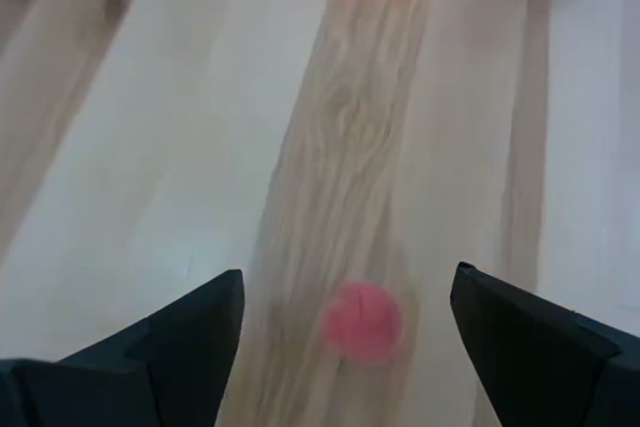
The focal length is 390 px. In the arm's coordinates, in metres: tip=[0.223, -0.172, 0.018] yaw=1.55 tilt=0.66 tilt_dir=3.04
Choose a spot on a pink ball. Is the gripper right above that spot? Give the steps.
Pink ball: pixel (362, 326)
Spot straight below the gripper: (331, 297)
Gap right in the picture ≈ 0.010 m
Gap up in the picture ≈ -0.010 m
Picture right, in the arm's axes = (cos(yaw), sin(yaw)) = (cos(1.55), sin(1.55)) = (0.021, 1.000)
Picture up, in the arm's axes = (-sin(yaw), cos(yaw)) = (-1.000, 0.021)
Move = gap right × picture right + gap up × picture up = 0.010 × (0.021, 1.000) + (-0.010) × (-1.000, 0.021) = (0.010, 0.010) m
Target = tip + move = (0.223, -0.172) + (0.010, 0.010) = (0.233, -0.162) m
Length of the move = √(0.010² + 0.010²) = 0.014 m
Lined up (within 0.02 m)? 0.014 < 0.02, so yes
